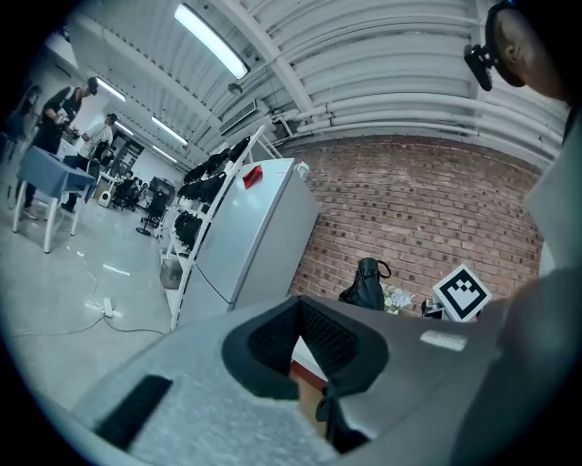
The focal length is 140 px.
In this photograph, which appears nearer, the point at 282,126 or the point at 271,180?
the point at 271,180

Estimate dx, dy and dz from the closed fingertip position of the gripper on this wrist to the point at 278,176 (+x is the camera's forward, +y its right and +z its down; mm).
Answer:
(638, -103, -352)

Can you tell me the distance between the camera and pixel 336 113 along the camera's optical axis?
49.17 inches

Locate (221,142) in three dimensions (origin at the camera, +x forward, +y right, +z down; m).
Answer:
(3.133, -2.034, -2.366)

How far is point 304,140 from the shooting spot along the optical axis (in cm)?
189.4

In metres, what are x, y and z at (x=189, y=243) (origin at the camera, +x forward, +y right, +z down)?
(0.895, -0.811, 0.116)

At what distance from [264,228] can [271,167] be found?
40.7cm

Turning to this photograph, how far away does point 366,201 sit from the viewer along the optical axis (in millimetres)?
1074

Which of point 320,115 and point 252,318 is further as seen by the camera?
point 320,115

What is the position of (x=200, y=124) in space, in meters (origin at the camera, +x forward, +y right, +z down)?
(2.533, -2.390, -2.627)

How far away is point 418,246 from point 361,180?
0.74m

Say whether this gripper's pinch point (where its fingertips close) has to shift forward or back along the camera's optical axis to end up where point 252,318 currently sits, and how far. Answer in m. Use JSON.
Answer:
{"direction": "back", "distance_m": 0.035}

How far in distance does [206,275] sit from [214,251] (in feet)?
0.52

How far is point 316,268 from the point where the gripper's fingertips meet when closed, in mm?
1028

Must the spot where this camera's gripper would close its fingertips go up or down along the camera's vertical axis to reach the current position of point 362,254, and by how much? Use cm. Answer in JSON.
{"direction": "down", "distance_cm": 13.8}

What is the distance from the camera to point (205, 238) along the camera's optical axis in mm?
922

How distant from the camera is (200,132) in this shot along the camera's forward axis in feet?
9.41

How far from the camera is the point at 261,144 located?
120.5cm

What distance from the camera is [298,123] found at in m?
1.61

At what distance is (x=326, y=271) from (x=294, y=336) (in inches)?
39.40

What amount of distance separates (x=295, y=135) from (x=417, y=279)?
6.951ft

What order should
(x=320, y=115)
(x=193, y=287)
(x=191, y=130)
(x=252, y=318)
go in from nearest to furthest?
(x=252, y=318), (x=193, y=287), (x=320, y=115), (x=191, y=130)

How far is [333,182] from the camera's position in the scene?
1.33m

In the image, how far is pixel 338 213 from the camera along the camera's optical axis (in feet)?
3.84

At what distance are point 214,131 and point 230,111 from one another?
1096 millimetres

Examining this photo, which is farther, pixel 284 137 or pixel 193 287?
pixel 284 137

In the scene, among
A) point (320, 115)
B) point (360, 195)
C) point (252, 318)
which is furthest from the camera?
point (320, 115)
